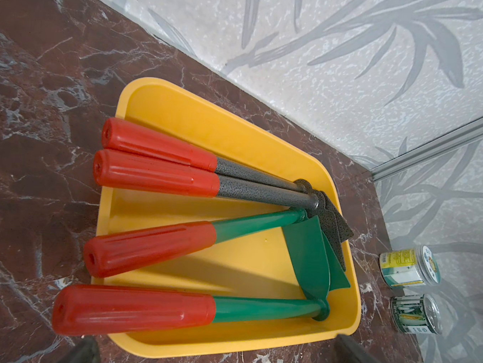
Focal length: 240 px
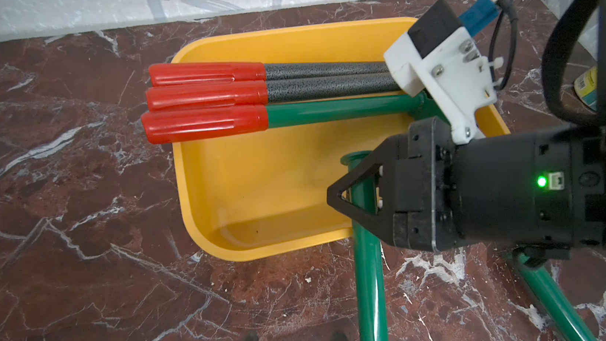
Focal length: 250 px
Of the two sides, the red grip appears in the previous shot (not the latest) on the left.
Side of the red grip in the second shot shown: left.
